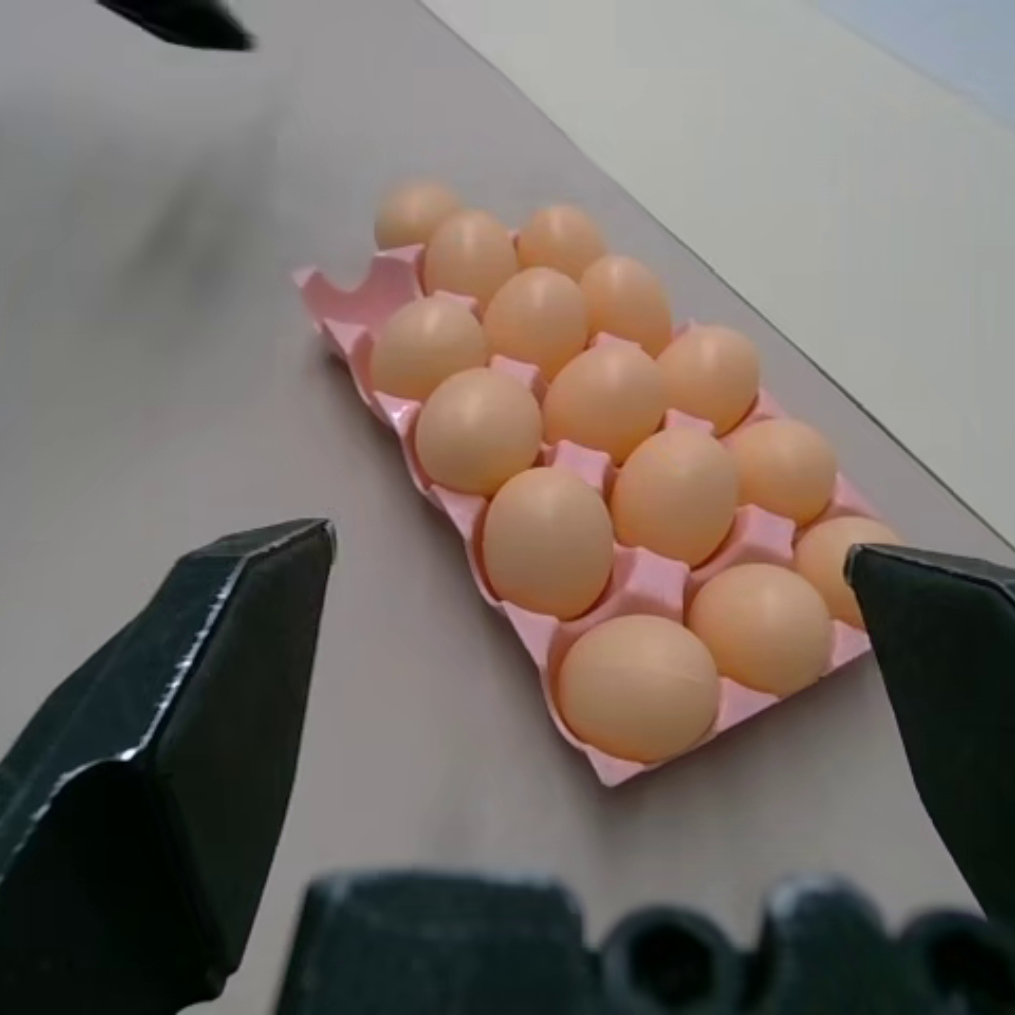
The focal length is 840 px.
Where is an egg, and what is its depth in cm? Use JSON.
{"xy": [639, 688], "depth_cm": 21.5}
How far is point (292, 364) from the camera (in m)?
0.340
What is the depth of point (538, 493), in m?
0.248
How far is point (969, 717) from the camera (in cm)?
7.7
